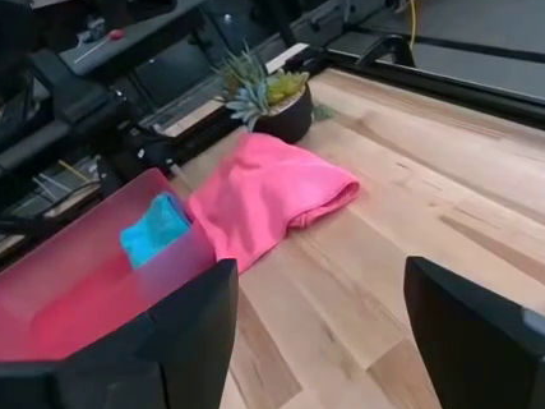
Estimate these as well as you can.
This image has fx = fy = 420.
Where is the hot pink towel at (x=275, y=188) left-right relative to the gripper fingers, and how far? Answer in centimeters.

Left 2.4 cm.

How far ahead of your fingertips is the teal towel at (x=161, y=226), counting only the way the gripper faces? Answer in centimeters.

34.2 cm.

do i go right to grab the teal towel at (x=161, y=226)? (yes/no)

No.

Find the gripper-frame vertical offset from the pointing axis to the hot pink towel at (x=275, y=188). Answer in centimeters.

Down 8.8 cm.

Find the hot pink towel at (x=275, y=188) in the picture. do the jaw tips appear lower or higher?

Lower.

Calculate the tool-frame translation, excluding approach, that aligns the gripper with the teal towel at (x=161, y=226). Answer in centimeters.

Left 15.6 cm and down 13.5 cm.

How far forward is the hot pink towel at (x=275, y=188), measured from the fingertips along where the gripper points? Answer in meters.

0.341 m.

